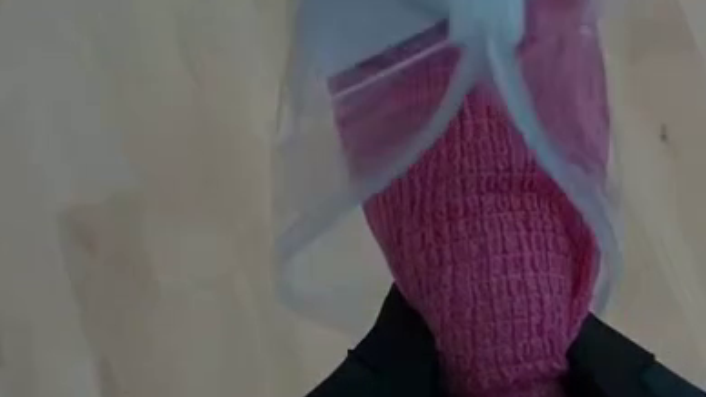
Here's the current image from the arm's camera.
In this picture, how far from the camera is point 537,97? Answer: ~0.087 m
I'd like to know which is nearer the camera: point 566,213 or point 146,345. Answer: Point 566,213
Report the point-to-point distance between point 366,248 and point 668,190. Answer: ~0.156 m
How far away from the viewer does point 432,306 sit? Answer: ~0.082 m
